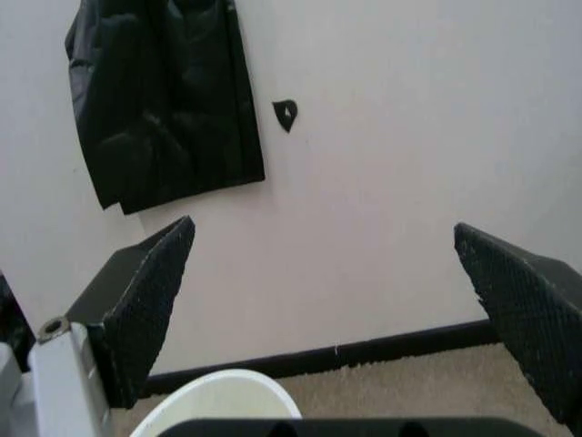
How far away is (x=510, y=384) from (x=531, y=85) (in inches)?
17.77

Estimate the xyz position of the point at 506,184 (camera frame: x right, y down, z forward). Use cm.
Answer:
(43.8, -5.4, 58.5)

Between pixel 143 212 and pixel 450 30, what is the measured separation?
663 millimetres

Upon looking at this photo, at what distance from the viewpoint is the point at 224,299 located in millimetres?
708

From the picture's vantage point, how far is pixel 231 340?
29.35 inches

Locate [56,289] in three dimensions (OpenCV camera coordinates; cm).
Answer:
(-57.0, 12.9, 72.2)

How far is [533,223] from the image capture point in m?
0.606

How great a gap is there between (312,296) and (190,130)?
14.96 inches

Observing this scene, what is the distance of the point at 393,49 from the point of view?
1.725ft

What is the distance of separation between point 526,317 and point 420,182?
1.823ft

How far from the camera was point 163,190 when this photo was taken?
60.1cm

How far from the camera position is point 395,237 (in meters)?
0.634

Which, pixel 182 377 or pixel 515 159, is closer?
pixel 515 159

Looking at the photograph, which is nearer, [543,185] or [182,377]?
[543,185]

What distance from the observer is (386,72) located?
0.538m

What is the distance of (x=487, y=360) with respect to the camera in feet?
2.174

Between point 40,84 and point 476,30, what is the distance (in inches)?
32.28

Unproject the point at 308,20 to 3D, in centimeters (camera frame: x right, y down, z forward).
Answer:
(3.7, -26.5, 52.0)

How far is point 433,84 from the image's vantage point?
1.765 ft

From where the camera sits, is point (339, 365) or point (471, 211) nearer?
point (471, 211)

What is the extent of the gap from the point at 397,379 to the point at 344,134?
0.442 meters
